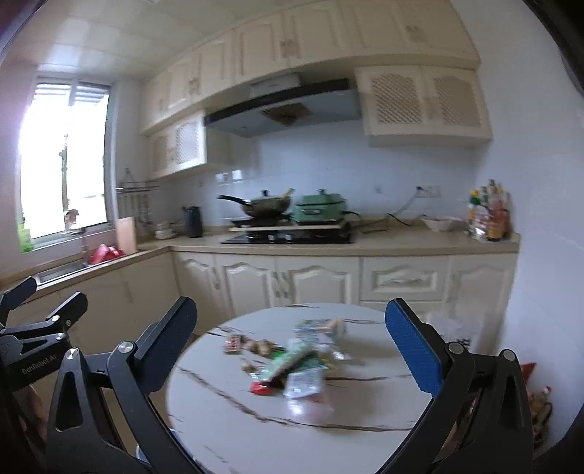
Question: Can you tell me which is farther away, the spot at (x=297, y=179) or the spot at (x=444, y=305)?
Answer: The spot at (x=297, y=179), it's more distant.

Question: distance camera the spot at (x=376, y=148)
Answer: 134.1 centimetres or so.

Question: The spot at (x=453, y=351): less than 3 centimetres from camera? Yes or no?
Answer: no

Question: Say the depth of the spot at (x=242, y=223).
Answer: Around 128.7 centimetres.

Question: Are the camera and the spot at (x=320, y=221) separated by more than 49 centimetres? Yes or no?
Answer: yes

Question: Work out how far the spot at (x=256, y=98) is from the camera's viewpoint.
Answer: Depth: 107.3 centimetres.

